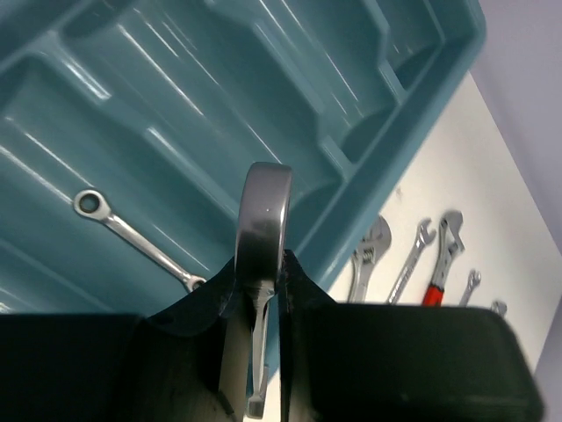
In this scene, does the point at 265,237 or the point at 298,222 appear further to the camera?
the point at 298,222

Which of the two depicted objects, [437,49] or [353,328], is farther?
[437,49]

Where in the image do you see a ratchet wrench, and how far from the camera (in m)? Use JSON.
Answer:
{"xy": [132, 233], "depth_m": 0.285}

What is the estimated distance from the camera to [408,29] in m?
0.425

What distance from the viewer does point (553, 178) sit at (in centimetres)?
65.0

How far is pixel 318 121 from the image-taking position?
305 mm

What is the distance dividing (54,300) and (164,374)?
0.717ft

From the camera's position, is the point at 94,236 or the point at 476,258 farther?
the point at 476,258

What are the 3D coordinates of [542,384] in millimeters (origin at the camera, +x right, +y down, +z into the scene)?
(592, 376, 760)

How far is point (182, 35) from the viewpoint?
0.954 ft

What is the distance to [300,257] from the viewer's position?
1.057 ft

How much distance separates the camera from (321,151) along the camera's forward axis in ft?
1.100

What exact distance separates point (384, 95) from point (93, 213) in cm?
32.0

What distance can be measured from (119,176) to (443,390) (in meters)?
0.291

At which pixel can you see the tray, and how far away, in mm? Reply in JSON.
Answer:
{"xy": [421, 97], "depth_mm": 377}

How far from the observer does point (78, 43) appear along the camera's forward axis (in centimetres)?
24.4

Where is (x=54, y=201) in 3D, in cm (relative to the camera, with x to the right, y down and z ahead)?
(-16.9, -1.1, 25.7)

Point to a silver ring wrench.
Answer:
(266, 207)

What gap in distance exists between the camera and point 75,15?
0.713 ft

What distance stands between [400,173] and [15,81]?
32.0 centimetres
